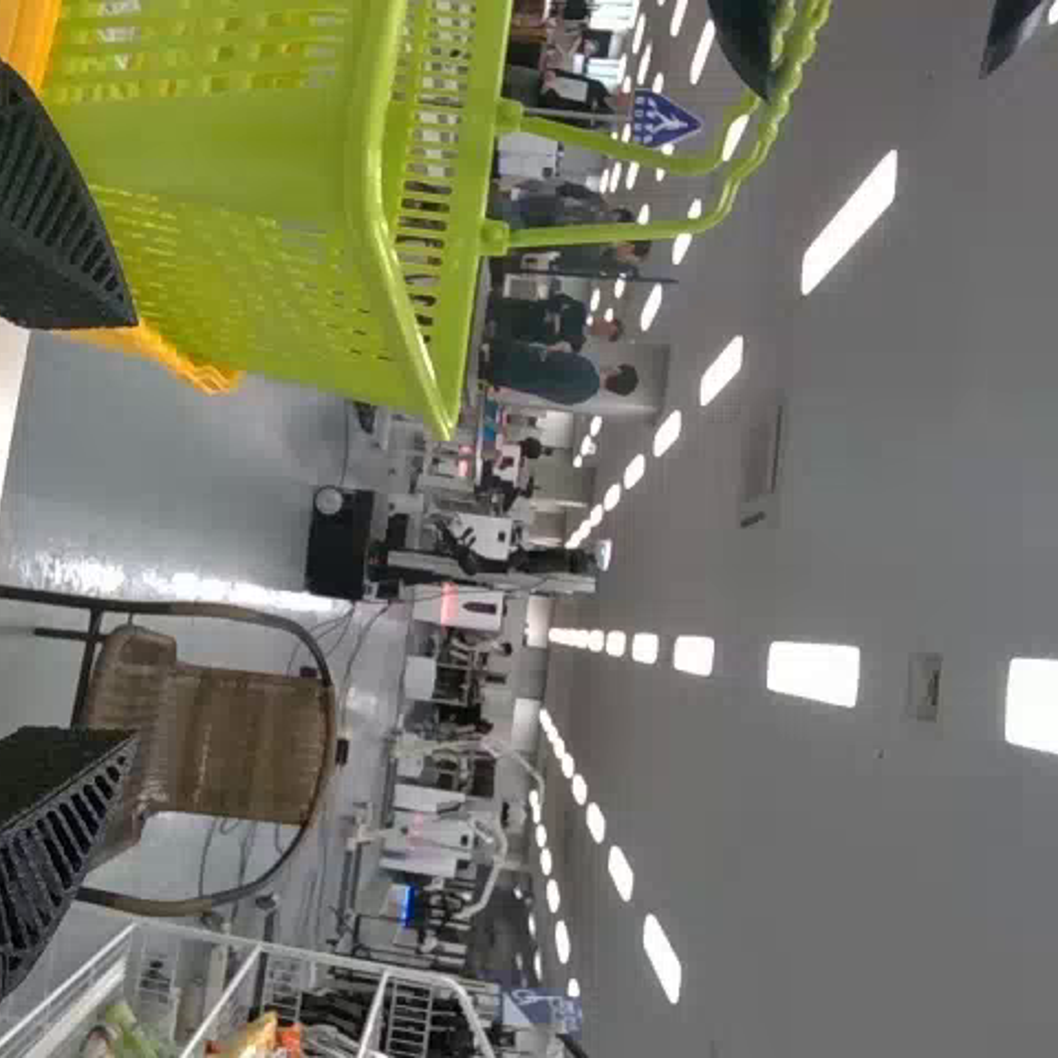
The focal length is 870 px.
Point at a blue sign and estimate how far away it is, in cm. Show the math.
Location: (660, 122)
Edge pixels: (634, 117), (702, 124)
Apparent size = √((702 - 634)² + (124 - 117)²) = 68 px
Actual size ≈ 48.7 cm
Distance from the camera = focal length × actual size / apparent size = 870 × 48.7 / 68 = 623.1 cm
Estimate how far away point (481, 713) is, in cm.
924.6
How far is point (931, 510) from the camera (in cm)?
351.5
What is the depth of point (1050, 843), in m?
2.533
